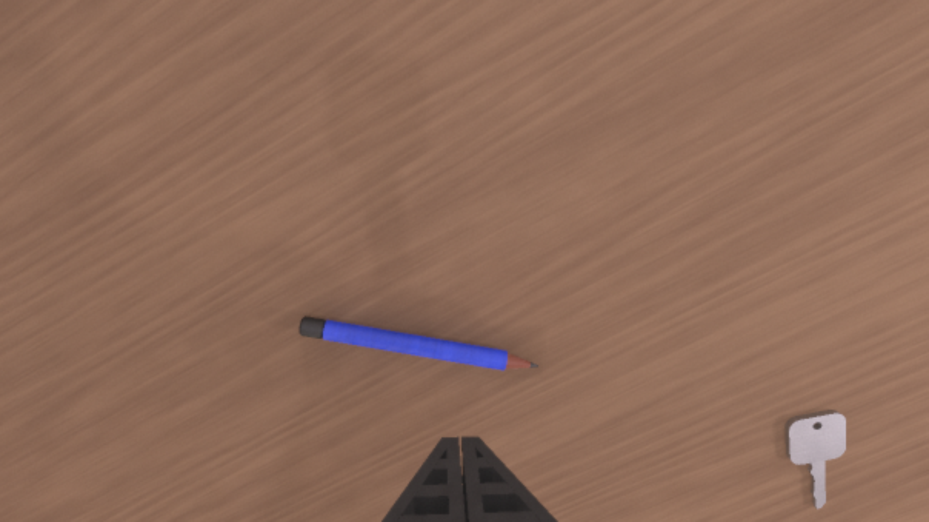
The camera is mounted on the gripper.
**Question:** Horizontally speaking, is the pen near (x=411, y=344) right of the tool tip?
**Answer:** No

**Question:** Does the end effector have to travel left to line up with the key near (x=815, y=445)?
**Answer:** No

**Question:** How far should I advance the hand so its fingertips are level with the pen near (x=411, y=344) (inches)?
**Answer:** 2.8 inches or so.

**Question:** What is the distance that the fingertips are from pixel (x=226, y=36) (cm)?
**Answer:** That's about 16.5 centimeters.

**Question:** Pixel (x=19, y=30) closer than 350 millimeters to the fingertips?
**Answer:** Yes

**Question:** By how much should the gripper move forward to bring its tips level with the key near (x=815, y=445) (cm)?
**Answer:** Roughly 7.0 centimeters ahead of the tips.

